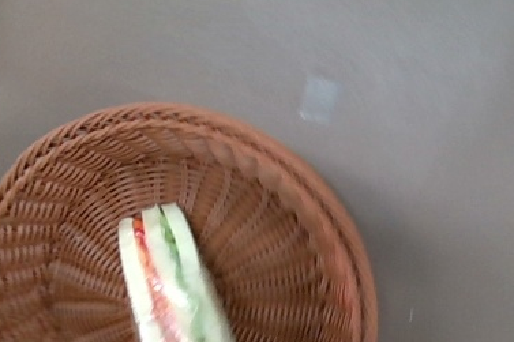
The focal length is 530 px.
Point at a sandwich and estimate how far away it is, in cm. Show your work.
Location: (179, 314)
Edges: (136, 322), (219, 300)
Size in pixels = √((219 − 136)² + (322 − 300)²) = 86 px
True size ≈ 5.5 cm
Depth = focal length × true size / size in pixels = 530 × 5.5 / 86 = 33.9 cm
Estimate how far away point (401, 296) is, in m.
0.406
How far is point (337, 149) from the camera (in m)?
0.387
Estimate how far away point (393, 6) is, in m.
0.361
